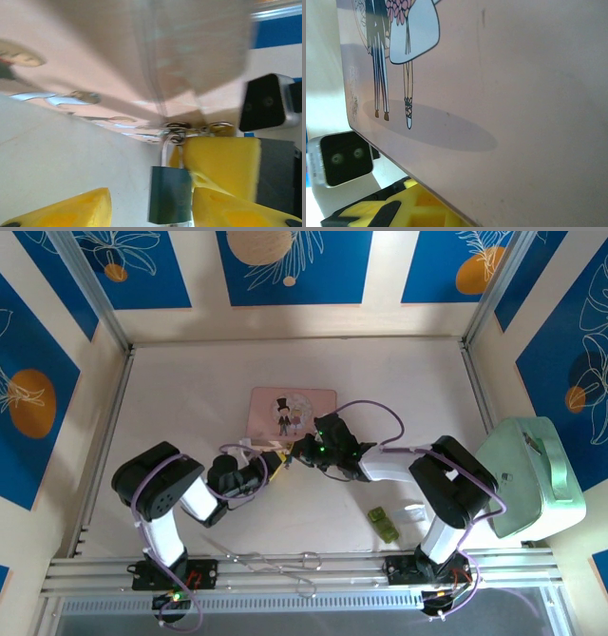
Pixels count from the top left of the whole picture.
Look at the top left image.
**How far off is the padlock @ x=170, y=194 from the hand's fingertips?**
9 mm.

